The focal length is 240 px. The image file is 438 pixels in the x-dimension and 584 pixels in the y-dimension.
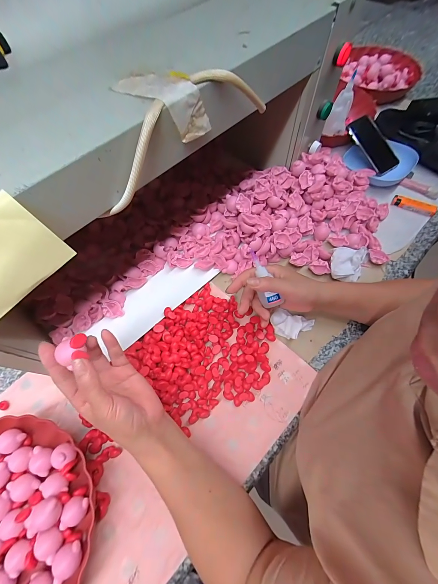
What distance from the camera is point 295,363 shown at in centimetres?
38.8

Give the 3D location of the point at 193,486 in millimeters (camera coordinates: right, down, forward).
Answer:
(-29, 216, 270)

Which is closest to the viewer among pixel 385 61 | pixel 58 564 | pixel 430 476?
pixel 430 476

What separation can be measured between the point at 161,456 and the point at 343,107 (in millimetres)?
759

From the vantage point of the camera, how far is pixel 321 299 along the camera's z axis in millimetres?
357

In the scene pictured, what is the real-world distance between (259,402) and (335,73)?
0.529 m

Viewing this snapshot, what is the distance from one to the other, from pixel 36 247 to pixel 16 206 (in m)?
0.035

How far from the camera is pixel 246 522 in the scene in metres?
0.270

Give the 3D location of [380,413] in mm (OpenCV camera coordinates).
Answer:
(142, 106, 214)

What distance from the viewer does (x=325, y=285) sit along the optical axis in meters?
0.360

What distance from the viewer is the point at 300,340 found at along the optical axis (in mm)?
406

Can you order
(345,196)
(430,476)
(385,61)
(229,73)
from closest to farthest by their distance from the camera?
(430,476) < (229,73) < (345,196) < (385,61)

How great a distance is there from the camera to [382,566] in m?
0.141

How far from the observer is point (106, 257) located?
1.505ft

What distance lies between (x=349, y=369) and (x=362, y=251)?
0.735ft

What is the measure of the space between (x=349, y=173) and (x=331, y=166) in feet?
0.145

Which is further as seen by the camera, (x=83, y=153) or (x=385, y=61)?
(x=385, y=61)

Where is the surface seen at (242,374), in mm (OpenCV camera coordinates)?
(37, 129, 383)

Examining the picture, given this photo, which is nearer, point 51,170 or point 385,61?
point 51,170

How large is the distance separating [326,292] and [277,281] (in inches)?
3.16

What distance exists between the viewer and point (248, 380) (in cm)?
37.5

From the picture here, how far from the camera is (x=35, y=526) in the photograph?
28.1 cm
